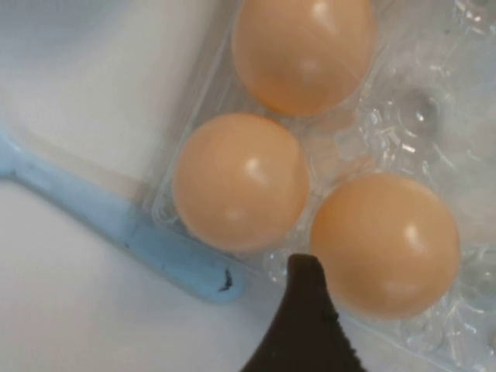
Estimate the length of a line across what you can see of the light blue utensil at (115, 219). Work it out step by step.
Physical size ≈ 1.9 cm
Opposite edges: (106, 236), (127, 200)
Size in pixels = sqrt((127 - 106)^2 + (236 - 200)^2) = 42 px
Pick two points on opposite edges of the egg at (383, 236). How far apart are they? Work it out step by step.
Physical size ≈ 4.6 cm
Opposite edges: (357, 178), (418, 314)
Size in pixels = sqrt((418 - 357)^2 + (314 - 178)^2) = 149 px
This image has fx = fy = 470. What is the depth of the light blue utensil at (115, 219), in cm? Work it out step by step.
Depth = focal length * physical size / size in pixels = 470 * 1.9 / 42 = 21.3 cm
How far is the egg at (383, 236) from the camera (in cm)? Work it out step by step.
Depth = focal length * physical size / size in pixels = 470 * 4.6 / 149 = 14.5 cm
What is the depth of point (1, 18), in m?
0.210
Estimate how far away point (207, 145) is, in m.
0.146
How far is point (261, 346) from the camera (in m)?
0.072
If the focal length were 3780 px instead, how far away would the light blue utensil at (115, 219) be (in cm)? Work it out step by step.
Depth = focal length * physical size / size in pixels = 3780 * 1.9 / 42 = 171.0 cm
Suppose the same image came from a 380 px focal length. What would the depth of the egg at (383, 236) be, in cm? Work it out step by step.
Depth = focal length * physical size / size in pixels = 380 * 4.6 / 149 = 11.7 cm
